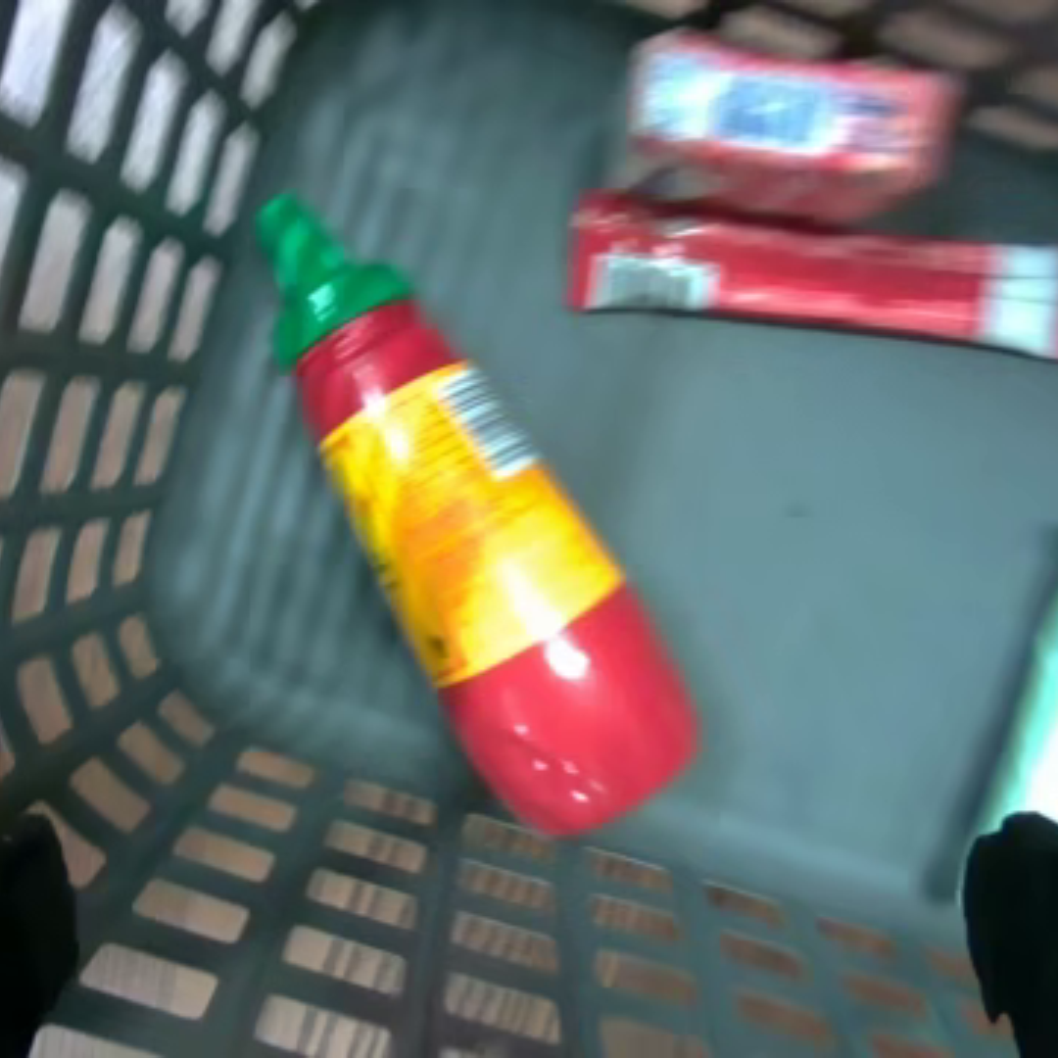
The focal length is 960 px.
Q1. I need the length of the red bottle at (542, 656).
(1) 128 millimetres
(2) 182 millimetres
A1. (2) 182 millimetres

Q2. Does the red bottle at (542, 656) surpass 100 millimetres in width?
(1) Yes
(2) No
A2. (2) No

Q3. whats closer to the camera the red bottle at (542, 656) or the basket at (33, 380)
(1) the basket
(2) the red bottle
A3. (1) the basket

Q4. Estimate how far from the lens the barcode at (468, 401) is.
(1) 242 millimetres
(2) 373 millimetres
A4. (1) 242 millimetres

